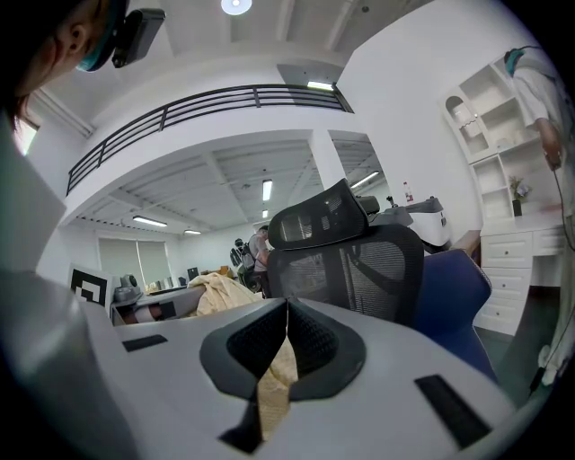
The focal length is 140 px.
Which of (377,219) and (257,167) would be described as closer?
(377,219)

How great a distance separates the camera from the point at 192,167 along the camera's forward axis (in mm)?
1853

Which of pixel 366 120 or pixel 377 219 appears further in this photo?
pixel 366 120

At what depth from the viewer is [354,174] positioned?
366.0cm

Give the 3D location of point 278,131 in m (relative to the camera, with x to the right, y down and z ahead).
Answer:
(-0.122, -1.221, 1.462)

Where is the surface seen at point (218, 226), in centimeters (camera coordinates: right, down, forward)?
(-258.0, -13.0, 475.3)

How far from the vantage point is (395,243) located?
9.43 inches

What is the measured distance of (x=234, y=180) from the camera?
8.846 ft

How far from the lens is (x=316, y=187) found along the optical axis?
4237mm

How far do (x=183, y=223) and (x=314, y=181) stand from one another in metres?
4.177

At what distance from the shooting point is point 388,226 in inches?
9.99

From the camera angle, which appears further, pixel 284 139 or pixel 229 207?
pixel 229 207

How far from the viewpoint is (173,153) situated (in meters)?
1.180

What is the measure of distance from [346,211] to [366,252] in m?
0.104

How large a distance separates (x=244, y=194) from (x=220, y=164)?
1467 mm

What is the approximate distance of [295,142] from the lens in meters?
2.039

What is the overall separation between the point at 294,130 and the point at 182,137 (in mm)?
1386
